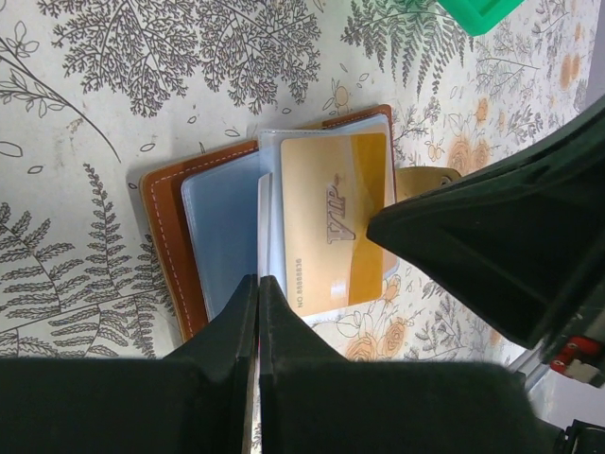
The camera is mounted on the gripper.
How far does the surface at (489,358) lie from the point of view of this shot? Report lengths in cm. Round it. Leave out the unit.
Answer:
45
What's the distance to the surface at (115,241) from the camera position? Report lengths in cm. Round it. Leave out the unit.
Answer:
14
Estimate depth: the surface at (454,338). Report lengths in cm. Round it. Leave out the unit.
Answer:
37
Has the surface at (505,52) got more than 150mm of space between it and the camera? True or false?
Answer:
True.
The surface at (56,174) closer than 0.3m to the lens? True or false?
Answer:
True.
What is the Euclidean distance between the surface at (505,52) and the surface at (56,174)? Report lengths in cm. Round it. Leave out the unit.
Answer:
37
